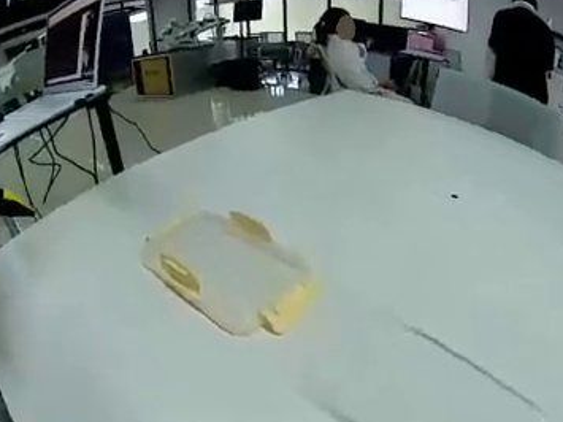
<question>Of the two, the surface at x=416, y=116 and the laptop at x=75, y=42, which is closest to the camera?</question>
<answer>laptop at x=75, y=42</answer>
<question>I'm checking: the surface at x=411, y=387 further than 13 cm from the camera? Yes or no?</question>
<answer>yes</answer>
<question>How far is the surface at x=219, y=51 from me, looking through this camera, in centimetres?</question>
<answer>414.0</answer>
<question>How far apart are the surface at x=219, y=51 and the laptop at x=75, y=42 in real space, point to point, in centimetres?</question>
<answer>402.6</answer>
